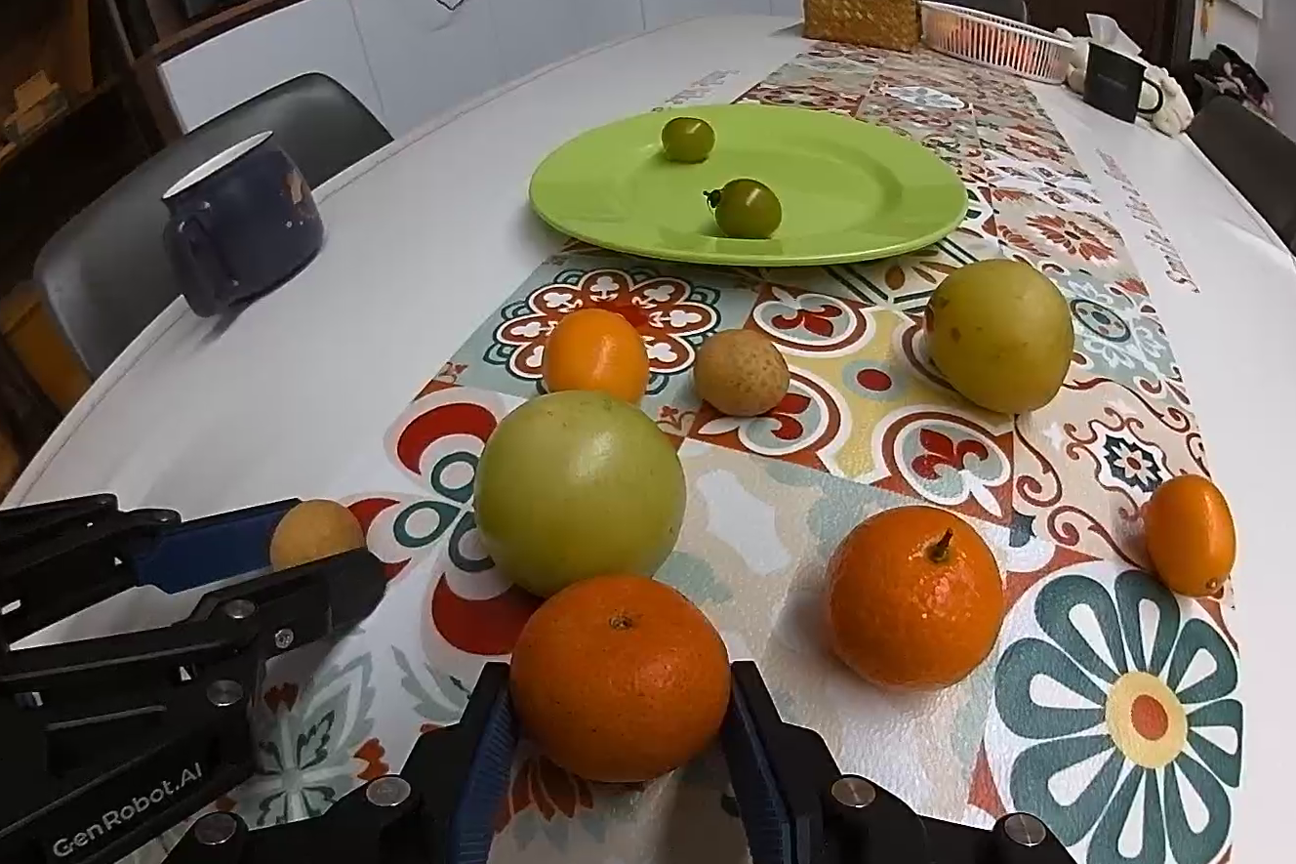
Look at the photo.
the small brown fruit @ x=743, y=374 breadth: 1.1 inches.
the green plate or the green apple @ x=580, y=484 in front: The green apple.
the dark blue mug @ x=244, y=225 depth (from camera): 10.0 inches.
